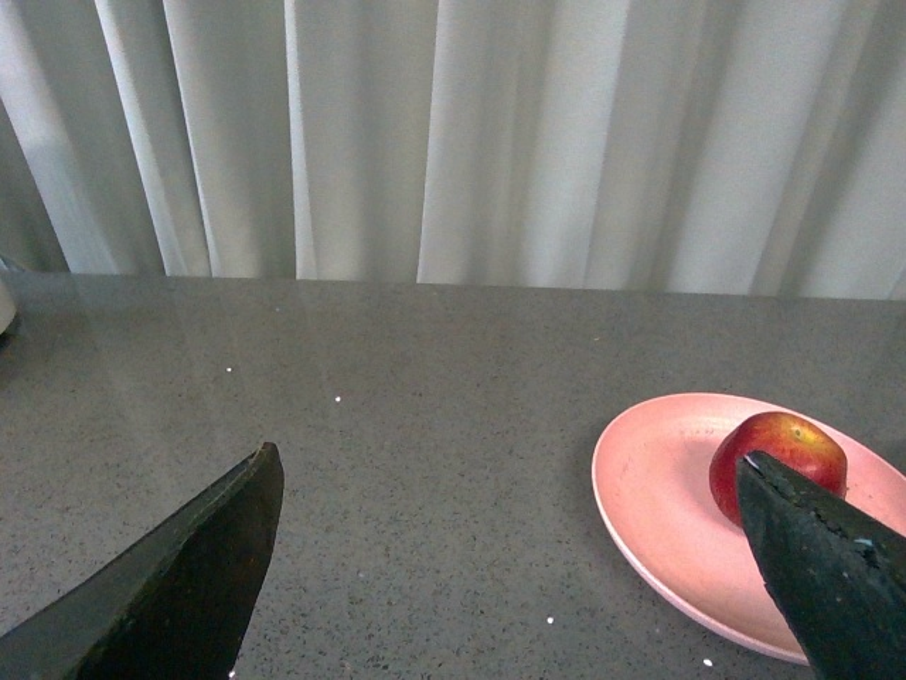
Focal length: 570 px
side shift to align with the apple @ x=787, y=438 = 20 cm to the right
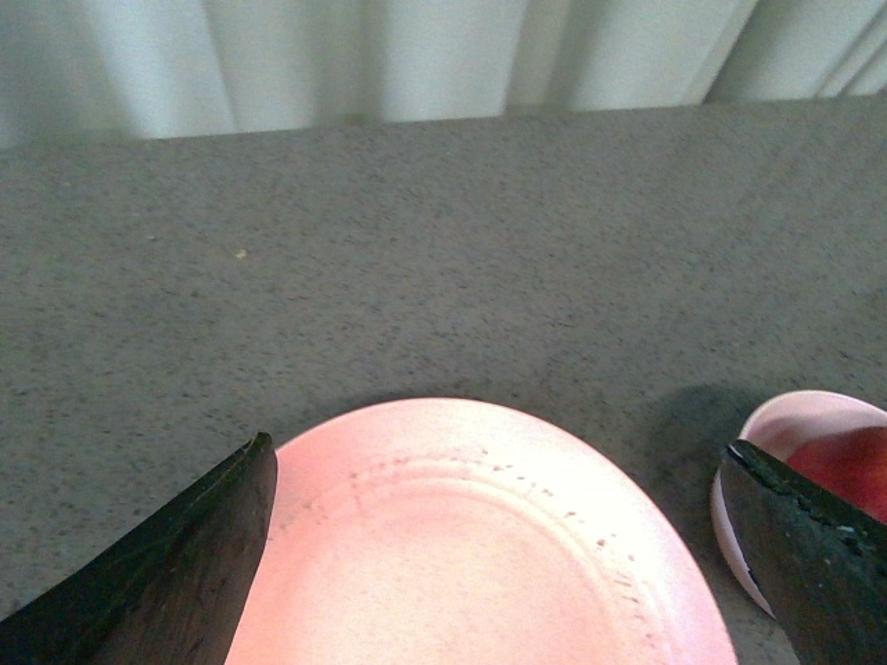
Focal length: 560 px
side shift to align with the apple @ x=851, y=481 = 17 cm to the right
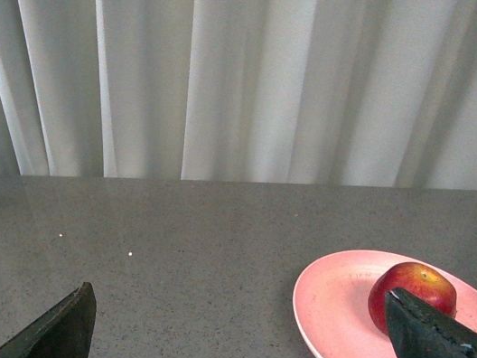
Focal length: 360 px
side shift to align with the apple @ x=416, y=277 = 20 cm to the right
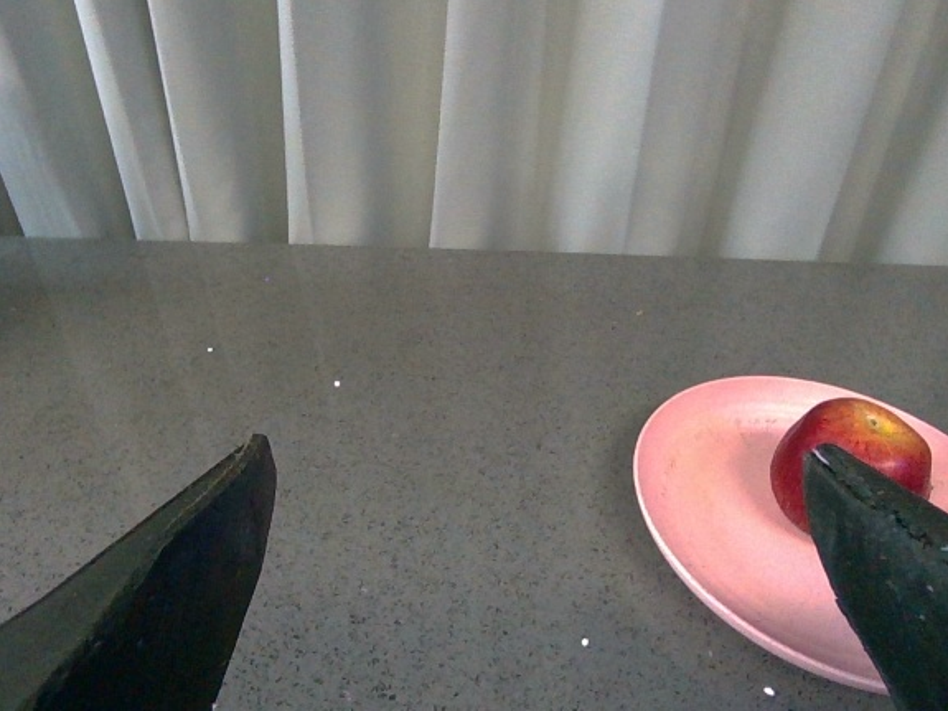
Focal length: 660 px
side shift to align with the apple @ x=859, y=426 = 20 cm to the right
